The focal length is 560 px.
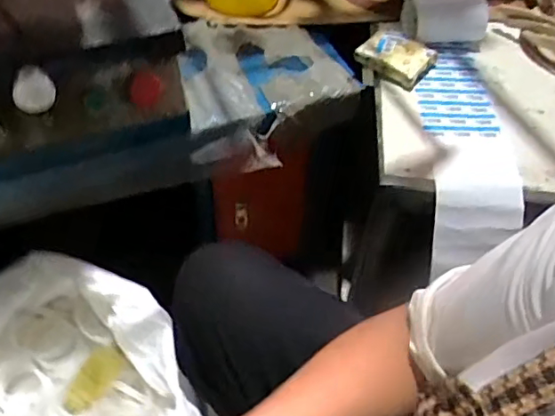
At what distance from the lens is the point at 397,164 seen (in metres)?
0.72

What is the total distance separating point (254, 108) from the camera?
796mm

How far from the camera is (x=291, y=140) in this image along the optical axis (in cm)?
87.0

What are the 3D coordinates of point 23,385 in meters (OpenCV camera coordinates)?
(-0.342, 0.239, 0.748)

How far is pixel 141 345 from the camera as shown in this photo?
0.69 metres

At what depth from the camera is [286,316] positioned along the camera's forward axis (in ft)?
1.93

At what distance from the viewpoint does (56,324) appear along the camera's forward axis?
774 mm

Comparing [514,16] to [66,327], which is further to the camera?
[514,16]

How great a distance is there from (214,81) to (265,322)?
15.49 inches

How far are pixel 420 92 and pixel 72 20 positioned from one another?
0.48 m

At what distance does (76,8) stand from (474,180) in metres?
0.53

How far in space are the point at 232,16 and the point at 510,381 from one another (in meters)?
0.79

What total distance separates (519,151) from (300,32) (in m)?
0.39

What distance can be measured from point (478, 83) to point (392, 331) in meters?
0.50

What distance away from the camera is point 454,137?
741 mm

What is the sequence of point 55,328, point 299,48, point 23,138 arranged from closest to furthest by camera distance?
1. point 23,138
2. point 55,328
3. point 299,48

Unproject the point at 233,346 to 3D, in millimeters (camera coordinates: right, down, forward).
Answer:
(-46, 144, 580)

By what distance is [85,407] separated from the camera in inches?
27.83

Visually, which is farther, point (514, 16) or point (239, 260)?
point (514, 16)

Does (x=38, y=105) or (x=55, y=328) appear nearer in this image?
(x=38, y=105)

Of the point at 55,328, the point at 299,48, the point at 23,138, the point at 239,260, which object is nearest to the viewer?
the point at 239,260

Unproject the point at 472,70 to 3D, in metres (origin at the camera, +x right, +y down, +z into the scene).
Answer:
(0.292, -0.205, 0.830)

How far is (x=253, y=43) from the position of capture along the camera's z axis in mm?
901
